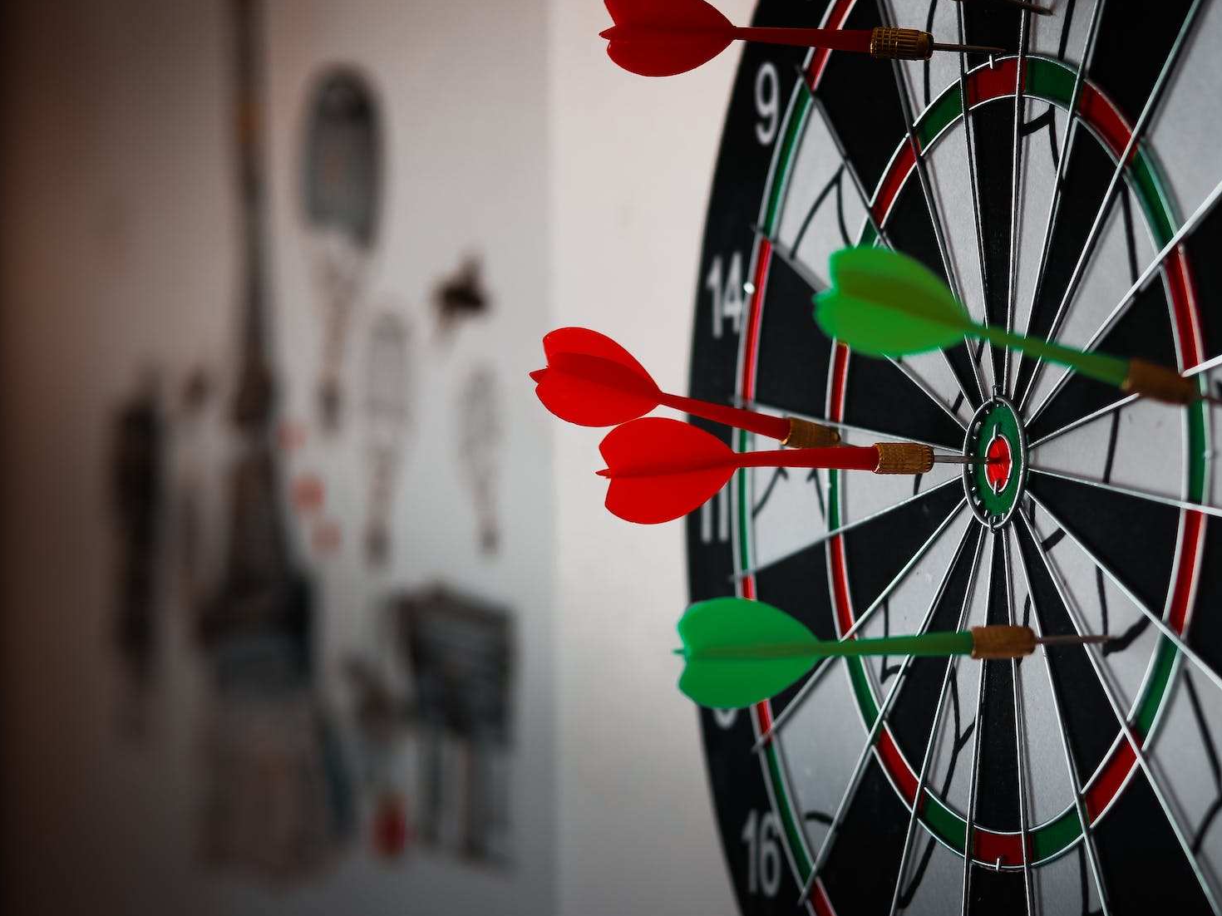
sensor-to-red dart at column 706, row 33 distance:
55.2 centimeters
